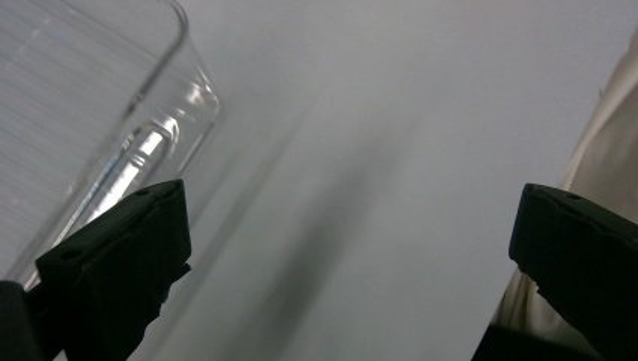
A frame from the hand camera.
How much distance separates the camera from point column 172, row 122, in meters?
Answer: 0.173 m
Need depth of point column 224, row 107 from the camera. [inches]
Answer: 7.0 in
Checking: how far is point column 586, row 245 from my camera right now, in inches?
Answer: 2.7 in
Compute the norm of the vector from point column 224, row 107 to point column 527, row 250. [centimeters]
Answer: 15.3 cm
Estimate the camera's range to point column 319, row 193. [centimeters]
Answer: 18.1 cm
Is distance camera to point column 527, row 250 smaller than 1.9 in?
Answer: no
